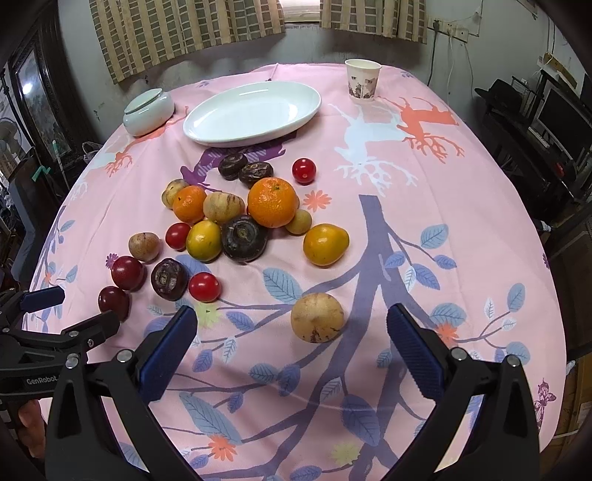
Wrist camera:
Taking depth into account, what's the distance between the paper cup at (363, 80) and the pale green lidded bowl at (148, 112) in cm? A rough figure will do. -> 47 centimetres.
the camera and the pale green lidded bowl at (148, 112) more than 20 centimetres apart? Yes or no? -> Yes.
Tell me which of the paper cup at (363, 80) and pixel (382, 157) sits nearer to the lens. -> Pixel (382, 157).
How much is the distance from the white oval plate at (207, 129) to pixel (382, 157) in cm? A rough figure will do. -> 31 centimetres.
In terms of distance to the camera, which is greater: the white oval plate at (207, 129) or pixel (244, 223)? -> The white oval plate at (207, 129).
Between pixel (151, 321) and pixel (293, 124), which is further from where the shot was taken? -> Pixel (293, 124).
